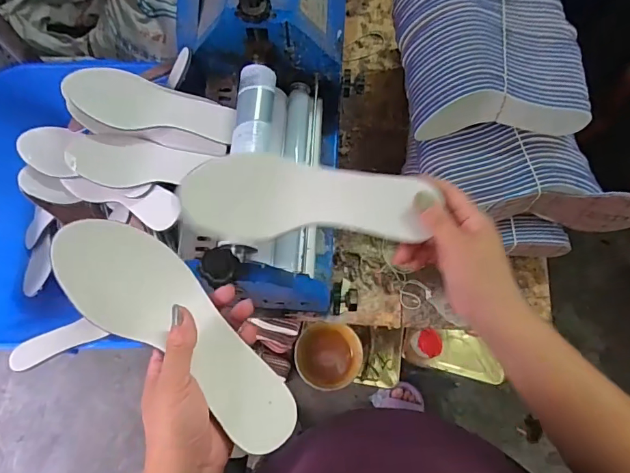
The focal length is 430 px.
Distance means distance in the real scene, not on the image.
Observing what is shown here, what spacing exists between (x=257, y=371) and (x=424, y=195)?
0.20m

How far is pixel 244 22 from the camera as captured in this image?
563 mm

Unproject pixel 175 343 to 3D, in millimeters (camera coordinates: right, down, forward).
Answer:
(-104, 80, 321)

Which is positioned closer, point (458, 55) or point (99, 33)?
point (458, 55)

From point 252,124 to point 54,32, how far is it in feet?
3.53

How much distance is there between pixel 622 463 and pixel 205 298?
0.34 metres

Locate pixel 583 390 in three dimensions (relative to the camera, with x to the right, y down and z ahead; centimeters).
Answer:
(20.4, 11.7, 32.6)

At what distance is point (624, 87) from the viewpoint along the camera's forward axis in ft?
4.29

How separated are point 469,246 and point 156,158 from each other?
1.458 feet

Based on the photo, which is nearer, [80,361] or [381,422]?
[381,422]

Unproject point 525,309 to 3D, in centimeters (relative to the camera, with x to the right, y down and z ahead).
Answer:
(17.0, 5.9, 34.6)

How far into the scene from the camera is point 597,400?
0.32 m

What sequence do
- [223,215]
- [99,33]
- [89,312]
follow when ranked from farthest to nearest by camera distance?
[99,33]
[223,215]
[89,312]

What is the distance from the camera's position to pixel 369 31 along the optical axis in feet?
2.81

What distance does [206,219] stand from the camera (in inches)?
15.80

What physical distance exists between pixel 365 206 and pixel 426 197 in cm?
5.9

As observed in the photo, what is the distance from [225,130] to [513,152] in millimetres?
417

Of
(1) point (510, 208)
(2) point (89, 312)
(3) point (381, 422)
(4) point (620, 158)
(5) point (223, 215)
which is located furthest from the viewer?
(4) point (620, 158)

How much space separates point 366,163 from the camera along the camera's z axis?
2.482ft

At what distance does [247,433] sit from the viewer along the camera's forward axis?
1.063 feet

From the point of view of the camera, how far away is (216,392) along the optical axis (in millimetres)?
333

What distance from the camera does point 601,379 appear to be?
0.33 m

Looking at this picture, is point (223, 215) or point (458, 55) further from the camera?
point (458, 55)
